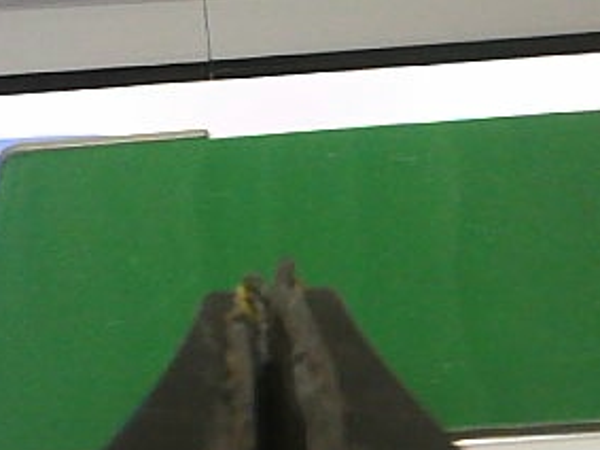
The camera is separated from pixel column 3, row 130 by 51.7 cm.
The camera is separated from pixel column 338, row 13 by 55.1 cm.
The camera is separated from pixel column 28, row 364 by 28.0 cm.
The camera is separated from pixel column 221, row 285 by 30.4 cm.
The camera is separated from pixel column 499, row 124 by 36.9 cm.
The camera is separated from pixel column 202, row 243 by 32.2 cm.
